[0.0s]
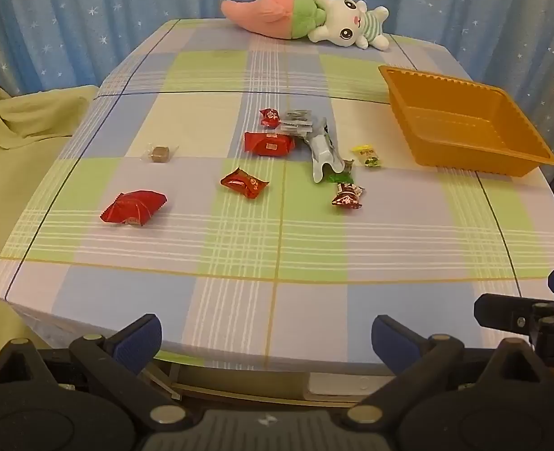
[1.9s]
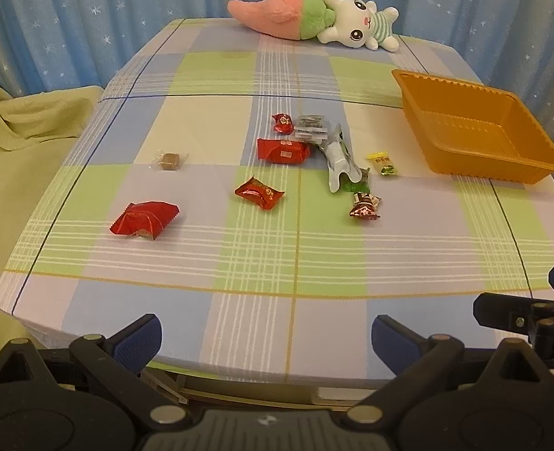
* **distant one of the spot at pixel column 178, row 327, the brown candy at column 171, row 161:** brown candy at column 171, row 161
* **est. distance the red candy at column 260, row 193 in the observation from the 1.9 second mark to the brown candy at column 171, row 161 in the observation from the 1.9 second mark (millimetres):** 132
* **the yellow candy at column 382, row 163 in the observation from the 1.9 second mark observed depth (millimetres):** 423
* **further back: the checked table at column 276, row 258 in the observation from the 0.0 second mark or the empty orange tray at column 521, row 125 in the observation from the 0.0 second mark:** empty orange tray
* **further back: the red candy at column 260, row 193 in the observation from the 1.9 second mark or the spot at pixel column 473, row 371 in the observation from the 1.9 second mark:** red candy at column 260, row 193 in the observation from the 1.9 second mark
